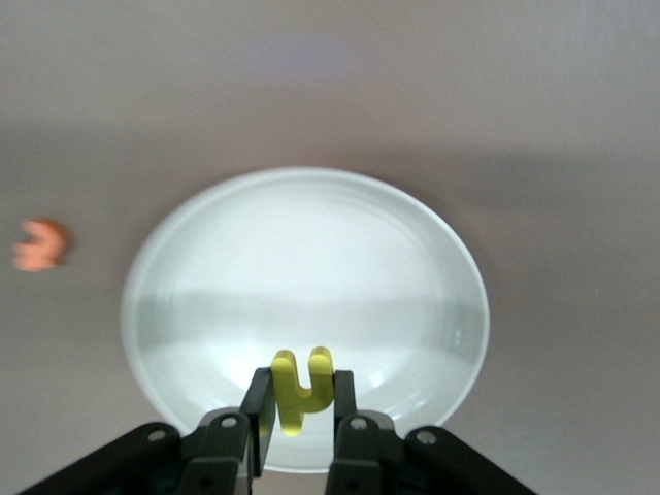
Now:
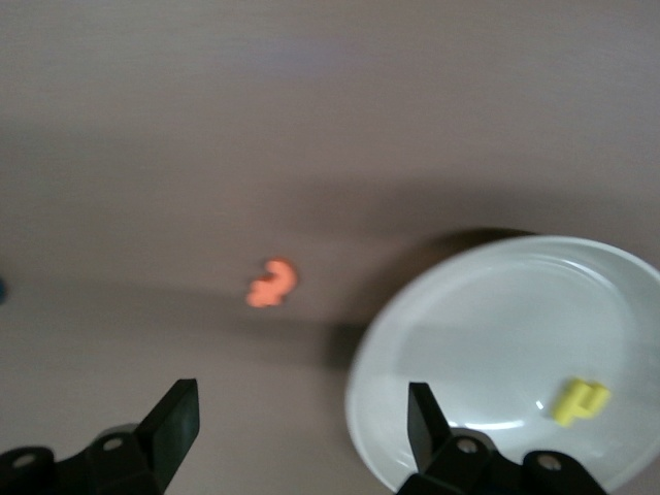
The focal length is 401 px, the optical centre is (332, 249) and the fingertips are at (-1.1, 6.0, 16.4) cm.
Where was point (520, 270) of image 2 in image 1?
[282, 214]
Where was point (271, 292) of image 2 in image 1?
[40, 255]
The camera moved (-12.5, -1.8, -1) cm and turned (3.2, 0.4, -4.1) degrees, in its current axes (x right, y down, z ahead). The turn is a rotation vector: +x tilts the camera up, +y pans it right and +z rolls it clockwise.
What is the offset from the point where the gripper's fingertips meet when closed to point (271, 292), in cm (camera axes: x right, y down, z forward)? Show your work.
Same point in image 1: (40, 255)
Lens distortion: small
Corrected for the turn = (40, 255) rotated by (-3.2, -0.4, 4.1) degrees = (35, 256)
Shift in x = 35 − 271 = -236 px
Pixels from centre = 35 − 332 = -297 px
Depth = (focal length × move right − pixels from centre × move ahead) / shift = (401 × (-12.5) − (-297) × (-1)) / (-236) = (-5012.5 − 297) / (-236) = -5309.5 / (-236) = 22.5 cm
Right of the camera = (x − centre x) × depth / focal length = (271 − 332) × 22.5 / 401 = -3.4 cm
Down from the camera = (y − centre y) × depth / focal length = (292 − 249) × 22.5 / 401 = 2.4 cm
Offset = (right, down, depth) − fingertips = (-3.4, 2.4, 22.5) − (-1.1, 6.0, 16.4) = (-2.3, -3.6, 6.1) cm
If I closed now, would that point be between the fingertips? no
